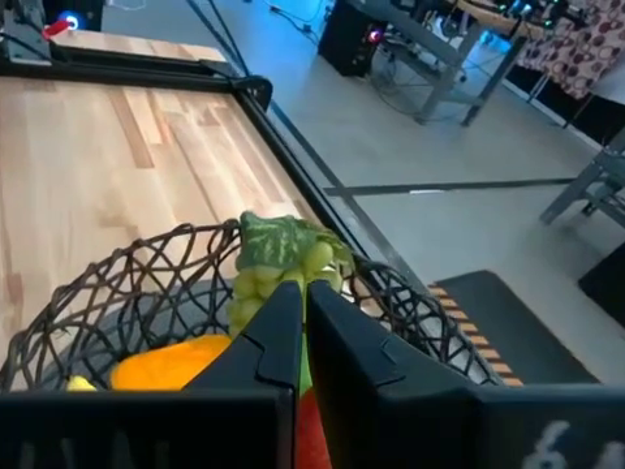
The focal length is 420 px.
- How far does the camera sit from pixel (422, 433)?
- Roughly 46 mm.
- What depth would a depth sensor at the camera report for pixel (69, 162)?
- Roughly 452 mm.
- Tell me the distance from the camera to pixel (97, 356).
- Roughly 280 mm.
- Along the viewing direction, how far away is pixel (73, 132)?
- Roughly 491 mm.
